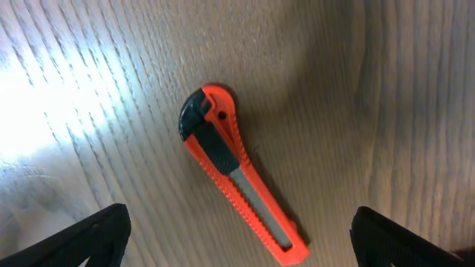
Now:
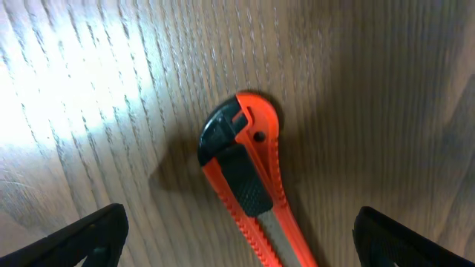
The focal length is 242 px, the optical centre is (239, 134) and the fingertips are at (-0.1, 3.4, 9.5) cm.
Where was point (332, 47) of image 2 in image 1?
[263, 46]
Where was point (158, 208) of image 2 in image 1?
[155, 181]
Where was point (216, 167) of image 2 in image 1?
[194, 140]
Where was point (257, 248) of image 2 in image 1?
[234, 201]
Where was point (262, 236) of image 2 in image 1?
[236, 191]
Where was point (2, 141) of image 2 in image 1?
[29, 144]
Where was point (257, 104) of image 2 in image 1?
[217, 91]
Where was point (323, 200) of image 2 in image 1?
[278, 159]
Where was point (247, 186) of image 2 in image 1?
[218, 151]
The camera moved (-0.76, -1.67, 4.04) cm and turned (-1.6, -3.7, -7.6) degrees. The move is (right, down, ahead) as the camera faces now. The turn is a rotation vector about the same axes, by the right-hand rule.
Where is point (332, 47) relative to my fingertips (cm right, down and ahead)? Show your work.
In image 1: (263, 46)
Lens distortion: small
With the camera's turn undone = (263, 46) rotated by (1.6, 3.7, 7.6) degrees = (291, 42)
Shift in x = 291 - 332 = -41 px
Pixels from centre = 291 - 239 = 52 px
Depth = (focal length × move right - pixels from centre × move ahead) / shift = (242 × (-0.76) - 52 × 4.04) / (-41) = (-183.92 - 210.08) / (-41) = -394 / (-41) = 9.6 cm
Right of the camera = (x - centre x) × depth / focal length = (332 - 239) × 9.6 / 242 = 3.7 cm
Down from the camera = (y - centre y) × depth / focal length = (47 - 134) × 9.6 / 242 = -3.5 cm
Offset = (right, down, depth) - fingertips = (3.7, -3.5, 9.6) - (-0.1, 3.4, 9.5) = (3.8, -6.9, 0.1) cm
Between the fingers? no
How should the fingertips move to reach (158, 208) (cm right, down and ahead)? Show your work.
In image 1: (155, 181)
Lens distortion: small
With the camera's turn undone = (155, 181) rotated by (1.6, 3.7, 7.6) degrees = (168, 163)
Shift in y = 163 - 208 = -45 px
Pixels from centre = 163 - 134 = 29 px
Depth = (focal length × move down - pixels from centre × move ahead) / shift = (242 × (-1.67) - 29 × 4.04) / (-45) = (-404.14 - 117.16) / (-45) = -521.3 / (-45) = 11.6 cm
Right of the camera = (x - centre x) × depth / focal length = (158 - 239) × 11.6 / 242 = -3.9 cm
Down from the camera = (y - centre y) × depth / focal length = (208 - 134) × 11.6 / 242 = 3.5 cm
Offset = (right, down, depth) - fingertips = (-3.9, 3.5, 11.6) - (-0.1, 3.4, 9.5) = (-3.8, 0.1, 2.1) cm
Between the fingers? no
